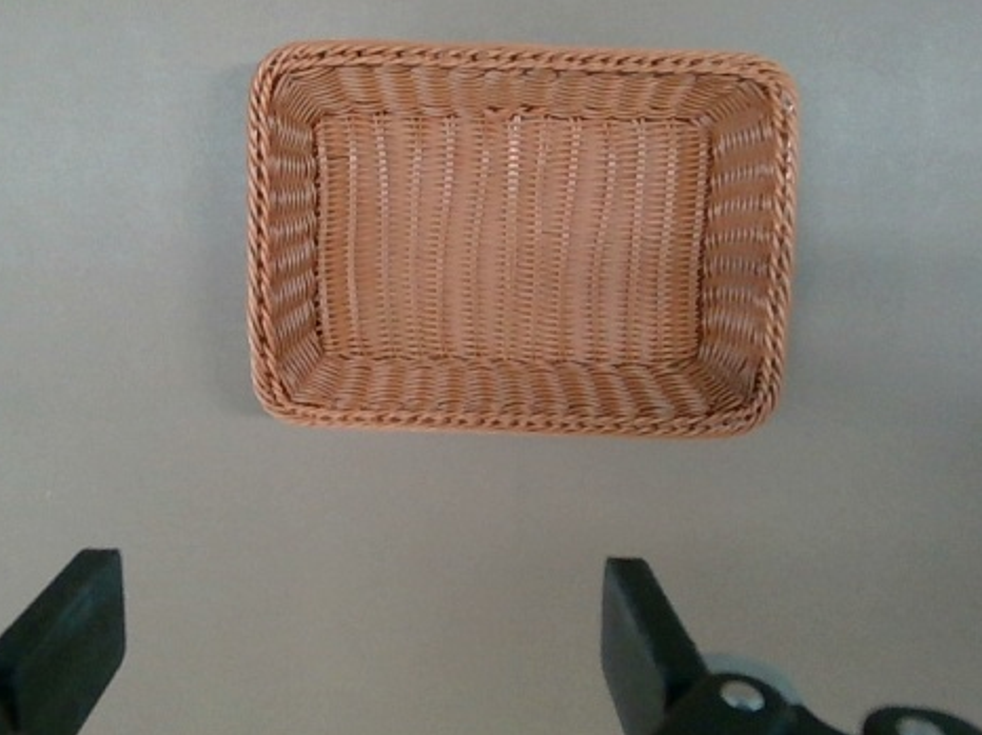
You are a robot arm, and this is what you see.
Prompt: Distance of the brown wicker basket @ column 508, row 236 from the gripper fingertips (mm)? A rough figure will do. Spell it out.
Response: four hundred thirty-one millimetres

